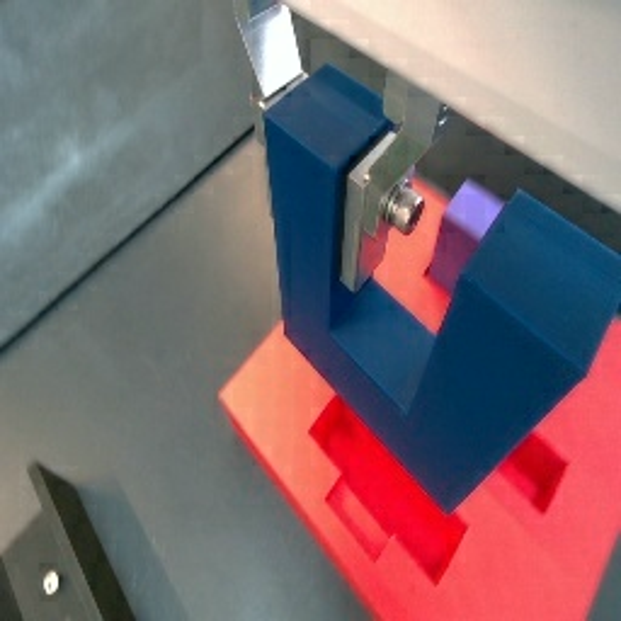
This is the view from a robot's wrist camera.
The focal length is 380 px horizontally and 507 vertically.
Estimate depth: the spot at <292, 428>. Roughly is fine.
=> 0.26 m
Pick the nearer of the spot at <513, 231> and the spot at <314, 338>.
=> The spot at <513, 231>
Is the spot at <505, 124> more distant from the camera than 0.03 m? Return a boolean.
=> True
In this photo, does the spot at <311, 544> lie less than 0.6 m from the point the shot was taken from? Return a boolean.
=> True
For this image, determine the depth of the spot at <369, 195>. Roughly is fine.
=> 0.11 m
